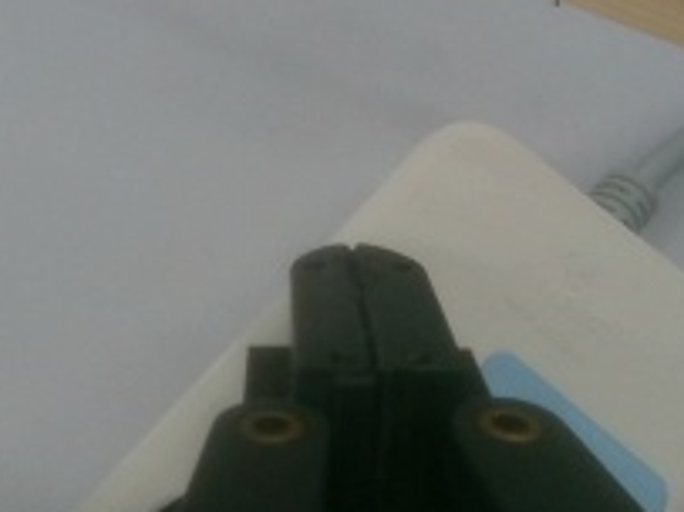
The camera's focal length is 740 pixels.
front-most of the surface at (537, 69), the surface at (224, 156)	surface at (224, 156)
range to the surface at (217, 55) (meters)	0.161
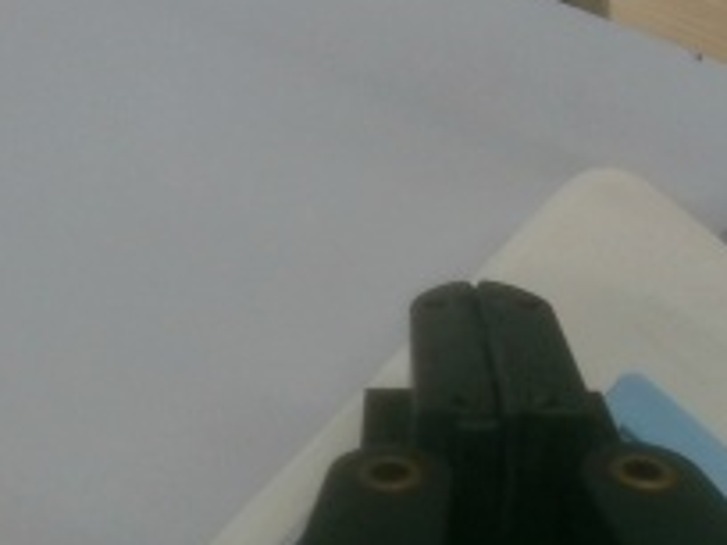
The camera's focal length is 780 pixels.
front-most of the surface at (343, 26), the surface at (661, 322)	surface at (661, 322)
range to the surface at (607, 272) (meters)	0.141
